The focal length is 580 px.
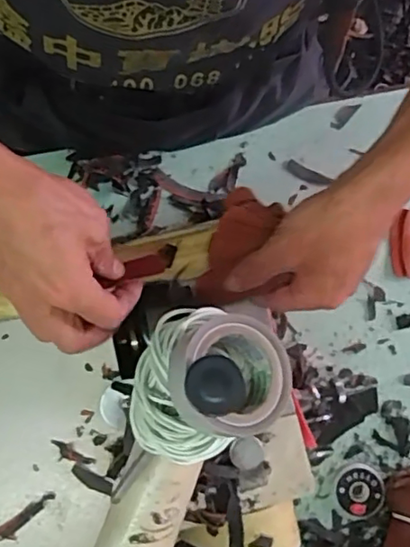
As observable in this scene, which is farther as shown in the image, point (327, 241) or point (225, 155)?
point (225, 155)

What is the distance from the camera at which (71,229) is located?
0.337 m

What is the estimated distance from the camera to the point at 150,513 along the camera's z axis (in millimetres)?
310

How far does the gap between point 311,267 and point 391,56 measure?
117.9 centimetres

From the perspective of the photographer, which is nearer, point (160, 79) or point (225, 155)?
point (160, 79)

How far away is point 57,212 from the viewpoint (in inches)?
13.13

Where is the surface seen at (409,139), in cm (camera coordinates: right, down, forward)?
(12.5, -8.2, 35.7)

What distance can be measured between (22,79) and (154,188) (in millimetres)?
198

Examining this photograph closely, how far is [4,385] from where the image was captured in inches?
16.82

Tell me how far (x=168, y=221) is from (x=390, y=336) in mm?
252

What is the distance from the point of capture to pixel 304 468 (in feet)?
1.431

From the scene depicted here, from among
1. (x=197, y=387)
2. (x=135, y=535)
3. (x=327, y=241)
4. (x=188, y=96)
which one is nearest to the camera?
(x=197, y=387)

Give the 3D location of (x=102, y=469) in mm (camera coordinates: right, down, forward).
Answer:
(-75, 143, 424)

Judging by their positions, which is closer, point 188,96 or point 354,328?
point 188,96

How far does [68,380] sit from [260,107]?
0.951 ft

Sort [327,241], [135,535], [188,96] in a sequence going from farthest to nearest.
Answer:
[188,96] > [327,241] > [135,535]

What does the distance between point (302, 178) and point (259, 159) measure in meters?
0.049

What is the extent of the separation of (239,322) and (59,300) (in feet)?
0.463

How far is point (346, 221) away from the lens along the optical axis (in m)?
0.371

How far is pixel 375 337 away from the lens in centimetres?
59.2

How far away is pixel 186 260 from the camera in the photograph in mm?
443

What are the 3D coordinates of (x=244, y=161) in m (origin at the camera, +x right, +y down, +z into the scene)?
(0.041, -0.116, 0.596)

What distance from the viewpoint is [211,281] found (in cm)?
43.6
